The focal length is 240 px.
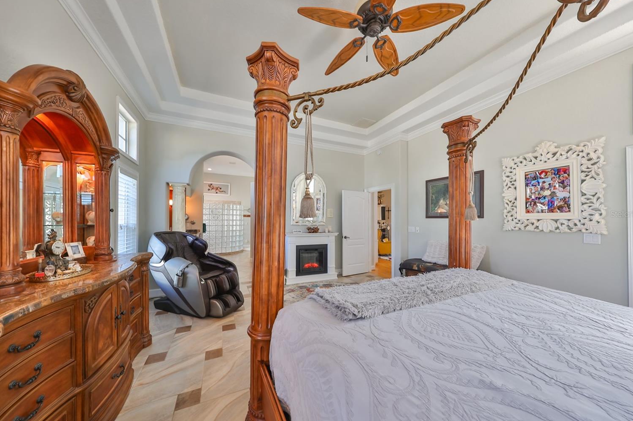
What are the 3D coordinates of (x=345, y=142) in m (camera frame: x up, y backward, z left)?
(1.49, -5.28, -0.62)

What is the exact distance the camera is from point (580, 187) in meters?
2.68

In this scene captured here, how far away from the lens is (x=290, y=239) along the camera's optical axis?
467 cm

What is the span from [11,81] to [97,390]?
1.65m

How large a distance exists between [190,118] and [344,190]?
325 centimetres

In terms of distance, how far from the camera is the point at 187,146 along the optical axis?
4.05 m

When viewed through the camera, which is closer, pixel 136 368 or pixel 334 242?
pixel 136 368

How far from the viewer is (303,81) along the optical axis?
348cm

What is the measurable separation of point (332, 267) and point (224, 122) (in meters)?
3.50

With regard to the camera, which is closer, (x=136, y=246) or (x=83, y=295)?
(x=83, y=295)

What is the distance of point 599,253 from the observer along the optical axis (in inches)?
99.9

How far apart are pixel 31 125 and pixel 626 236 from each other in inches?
188

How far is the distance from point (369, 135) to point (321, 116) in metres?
1.29

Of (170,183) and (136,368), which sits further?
(170,183)

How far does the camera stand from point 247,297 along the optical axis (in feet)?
12.6

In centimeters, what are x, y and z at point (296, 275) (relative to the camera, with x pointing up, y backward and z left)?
(-129, -475, 42)

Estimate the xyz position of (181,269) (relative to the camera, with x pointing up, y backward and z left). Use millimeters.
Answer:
(-698, -2781, 1600)

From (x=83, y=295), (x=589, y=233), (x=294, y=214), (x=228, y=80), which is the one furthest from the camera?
(x=294, y=214)

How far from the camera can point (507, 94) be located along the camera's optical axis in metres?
3.35

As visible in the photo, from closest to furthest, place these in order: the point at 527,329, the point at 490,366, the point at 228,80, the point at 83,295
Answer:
the point at 490,366 → the point at 527,329 → the point at 83,295 → the point at 228,80

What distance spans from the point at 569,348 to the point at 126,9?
3.49 m

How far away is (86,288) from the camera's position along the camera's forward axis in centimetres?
115

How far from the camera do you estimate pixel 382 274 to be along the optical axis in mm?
5407
